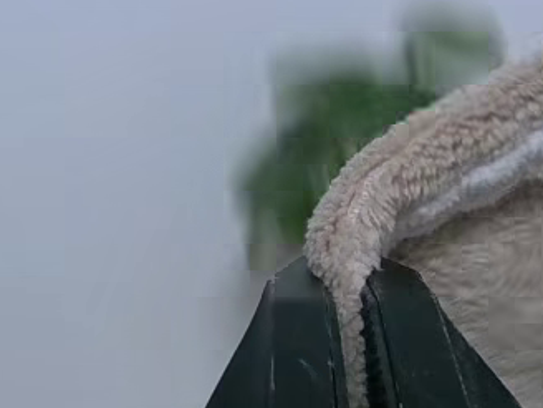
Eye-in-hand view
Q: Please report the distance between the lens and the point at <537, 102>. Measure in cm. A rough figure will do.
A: approximately 8 cm
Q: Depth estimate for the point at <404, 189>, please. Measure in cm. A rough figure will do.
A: approximately 8 cm
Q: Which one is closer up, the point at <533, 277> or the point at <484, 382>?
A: the point at <484, 382>
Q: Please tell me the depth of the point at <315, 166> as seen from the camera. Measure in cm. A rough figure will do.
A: approximately 36 cm
